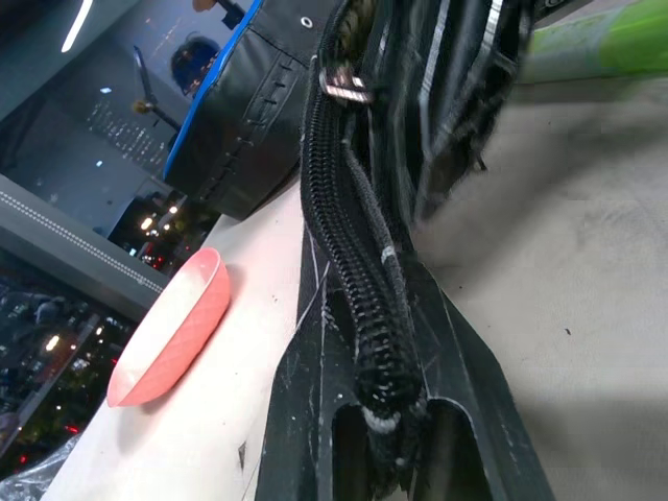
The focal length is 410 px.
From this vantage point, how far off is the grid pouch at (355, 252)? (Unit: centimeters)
7.3 centimeters.
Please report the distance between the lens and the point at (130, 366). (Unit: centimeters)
37.5 centimeters.
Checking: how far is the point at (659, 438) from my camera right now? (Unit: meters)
0.073 meters.
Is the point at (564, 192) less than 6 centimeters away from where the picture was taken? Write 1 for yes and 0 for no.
0
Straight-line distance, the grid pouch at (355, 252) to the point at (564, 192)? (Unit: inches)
3.5 inches.
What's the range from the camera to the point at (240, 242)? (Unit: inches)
18.1 inches.
